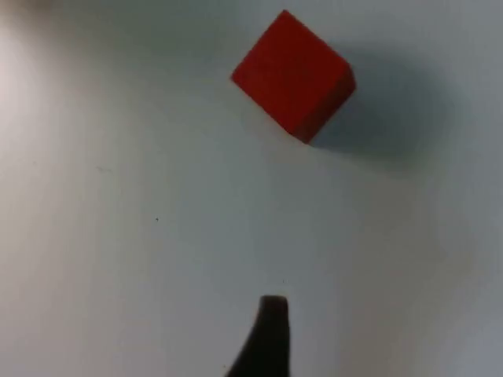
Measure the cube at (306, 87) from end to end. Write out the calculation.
Real span ~ 6.2 cm
Endpoints: (256, 43), (334, 112)
Span in the image = sqrt((334 - 256)**2 + (112 - 43)**2) = 104 px
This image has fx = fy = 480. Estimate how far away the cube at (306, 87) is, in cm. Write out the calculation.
Depth = focal length * real span / span in the image = 480 * 6.2 / 104 = 28.6 cm
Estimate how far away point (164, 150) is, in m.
0.338
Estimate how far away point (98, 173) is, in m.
0.353
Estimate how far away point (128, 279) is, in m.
0.344
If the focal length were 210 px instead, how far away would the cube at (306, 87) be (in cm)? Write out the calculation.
Depth = focal length * real span / span in the image = 210 * 6.2 / 104 = 12.5 cm
